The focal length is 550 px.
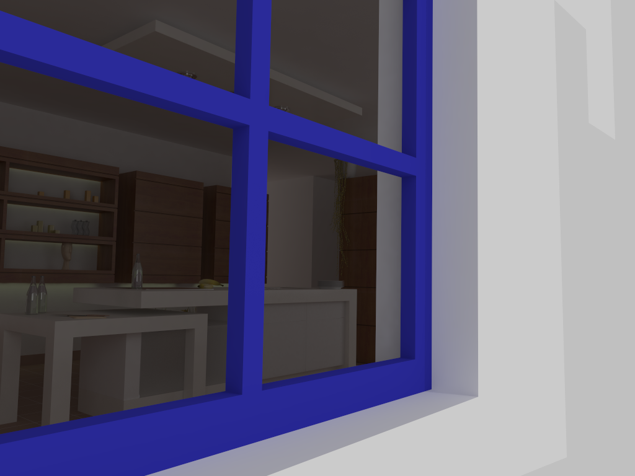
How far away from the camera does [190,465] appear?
1.79 ft

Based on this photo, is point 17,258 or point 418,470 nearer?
point 418,470

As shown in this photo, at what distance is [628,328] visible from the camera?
181 cm

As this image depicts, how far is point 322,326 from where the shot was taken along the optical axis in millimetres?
4535

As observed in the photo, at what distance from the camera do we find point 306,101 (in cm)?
458

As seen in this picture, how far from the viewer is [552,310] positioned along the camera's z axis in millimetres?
1200

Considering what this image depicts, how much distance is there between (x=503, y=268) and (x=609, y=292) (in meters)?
0.82

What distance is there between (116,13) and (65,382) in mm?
2201

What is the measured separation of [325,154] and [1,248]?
491 cm

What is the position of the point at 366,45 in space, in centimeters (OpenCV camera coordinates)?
(34, -133, 379)

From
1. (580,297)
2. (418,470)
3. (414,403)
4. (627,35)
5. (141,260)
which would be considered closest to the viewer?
(418,470)

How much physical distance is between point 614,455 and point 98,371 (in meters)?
2.91

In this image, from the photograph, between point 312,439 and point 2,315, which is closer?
point 312,439

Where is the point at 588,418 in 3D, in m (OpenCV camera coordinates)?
(0.69, 0.46, 1.40)

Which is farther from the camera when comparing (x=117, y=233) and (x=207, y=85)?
(x=117, y=233)

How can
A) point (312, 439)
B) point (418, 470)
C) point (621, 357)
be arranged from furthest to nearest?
point (621, 357) → point (418, 470) → point (312, 439)

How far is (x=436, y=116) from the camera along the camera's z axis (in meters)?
0.98

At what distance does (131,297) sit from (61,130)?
124 inches

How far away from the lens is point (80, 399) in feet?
11.7

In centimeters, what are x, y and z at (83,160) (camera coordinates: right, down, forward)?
(-247, -81, 580)

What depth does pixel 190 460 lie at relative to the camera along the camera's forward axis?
56cm

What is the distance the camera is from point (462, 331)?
918 millimetres

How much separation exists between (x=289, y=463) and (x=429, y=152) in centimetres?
60
